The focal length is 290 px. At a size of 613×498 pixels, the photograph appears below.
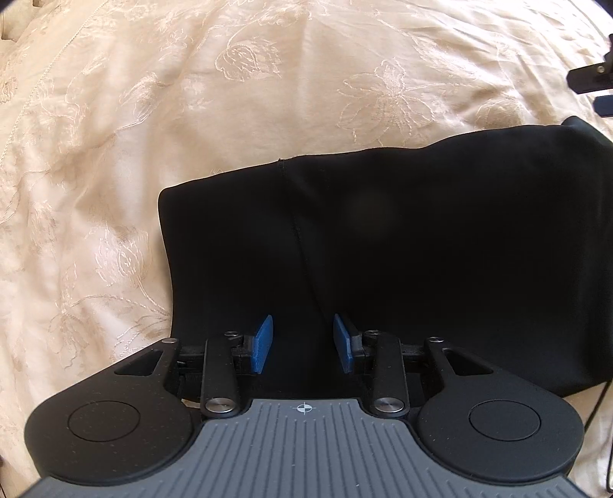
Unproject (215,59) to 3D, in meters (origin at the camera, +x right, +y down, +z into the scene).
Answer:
(-0.075, -0.166, 0.191)

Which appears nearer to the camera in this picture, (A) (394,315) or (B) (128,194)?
(A) (394,315)

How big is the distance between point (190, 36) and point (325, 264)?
0.26 m

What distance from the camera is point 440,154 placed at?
145 mm

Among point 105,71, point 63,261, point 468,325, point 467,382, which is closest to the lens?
point 467,382

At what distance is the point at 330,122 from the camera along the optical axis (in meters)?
0.17

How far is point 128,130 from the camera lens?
0.612ft

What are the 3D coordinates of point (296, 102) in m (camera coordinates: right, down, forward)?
(-0.005, -0.105, 0.175)

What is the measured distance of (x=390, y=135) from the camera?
16.2cm

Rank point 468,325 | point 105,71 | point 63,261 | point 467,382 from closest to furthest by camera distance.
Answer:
point 467,382 → point 468,325 → point 63,261 → point 105,71

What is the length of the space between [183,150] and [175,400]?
174mm

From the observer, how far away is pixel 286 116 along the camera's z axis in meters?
0.17

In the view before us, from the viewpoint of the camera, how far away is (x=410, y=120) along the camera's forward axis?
0.531 feet

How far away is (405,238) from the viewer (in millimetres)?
146

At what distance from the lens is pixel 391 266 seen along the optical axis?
0.15 m

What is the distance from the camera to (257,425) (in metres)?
0.06

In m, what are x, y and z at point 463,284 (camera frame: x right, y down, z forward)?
(0.088, 0.016, 0.139)

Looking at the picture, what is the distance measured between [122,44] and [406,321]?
0.40 m

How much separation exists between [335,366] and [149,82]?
0.889 feet

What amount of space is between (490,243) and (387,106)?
10.9cm

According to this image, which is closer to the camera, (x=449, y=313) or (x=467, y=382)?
(x=467, y=382)

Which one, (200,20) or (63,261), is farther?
(200,20)

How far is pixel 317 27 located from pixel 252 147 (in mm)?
134
